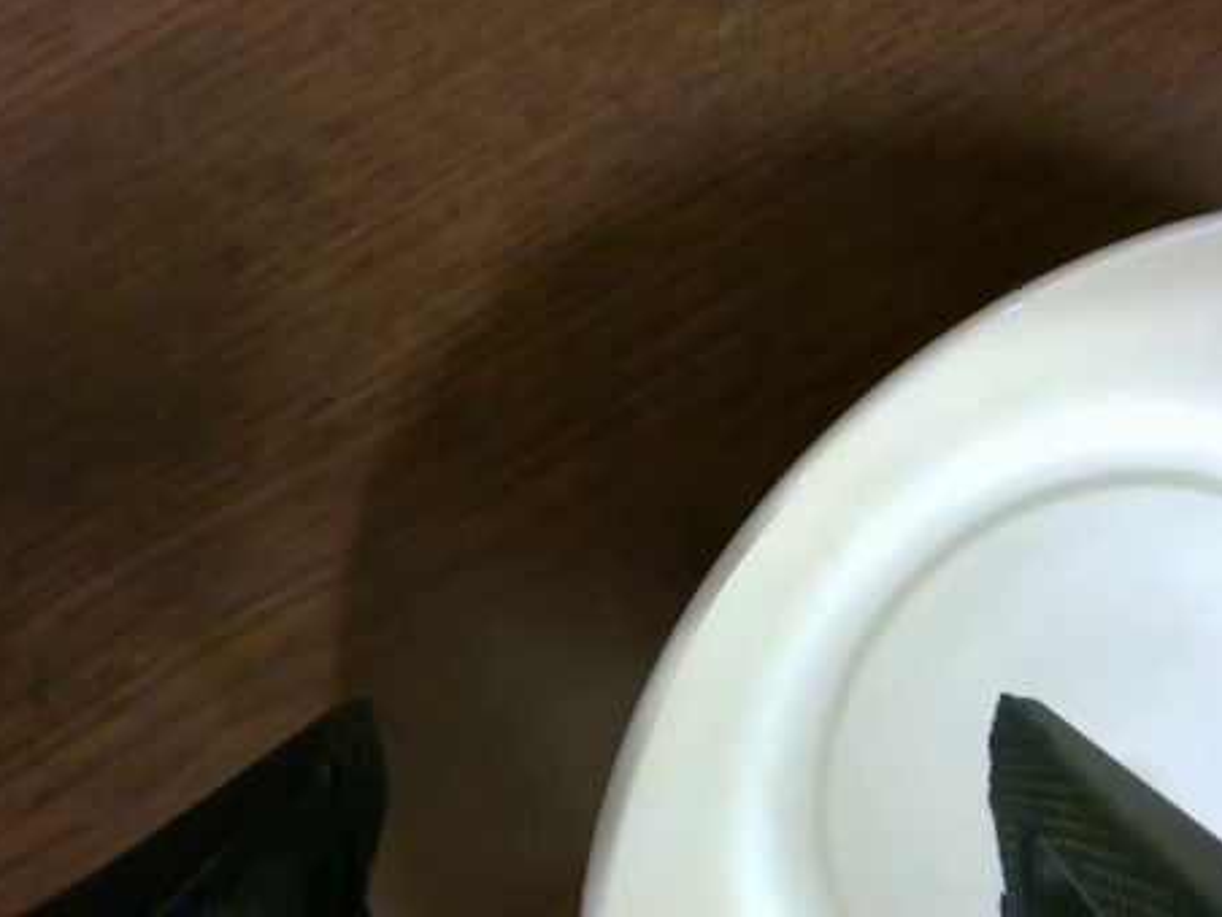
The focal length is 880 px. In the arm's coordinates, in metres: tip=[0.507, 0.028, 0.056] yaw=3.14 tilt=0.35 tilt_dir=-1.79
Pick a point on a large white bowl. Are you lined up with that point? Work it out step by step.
Large white bowl: at (1166, 515)
Going straight down, the gripper lands at: (642, 597)
Error right in the image ~ 0.094 m
Error up in the image ~ 0.014 m
Image right, in the arm's axes = (cos(yaw), sin(yaw)) = (cos(3.14), sin(3.14)) = (-1.000, 0.002)
Image up, in the arm's axes = (-sin(yaw), cos(yaw)) = (-0.002, -1.000)
Move = error right * image right + error up * image up = 0.094 * (-1.000, 0.002) + 0.014 * (-0.002, -1.000) = (-0.094, -0.014) m
Target = tip + move = (0.507, 0.028) + (-0.094, -0.014) = (0.413, 0.014) m
Length of the move = sqrt((-0.094)**2 + (-0.014)**2) = 0.095 m
Lined up (within 0.02 m)? 0.095 >= 0.02, so no
